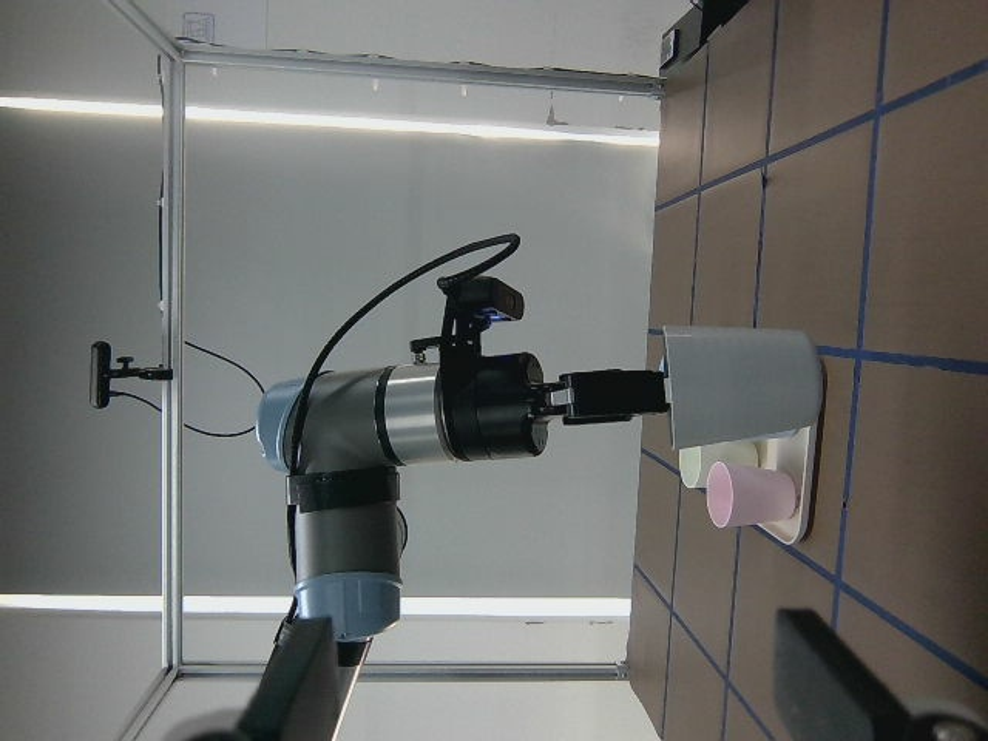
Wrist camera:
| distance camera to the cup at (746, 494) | 81 centimeters. |
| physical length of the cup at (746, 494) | 10 centimeters. |
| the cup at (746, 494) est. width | 6 centimeters. |
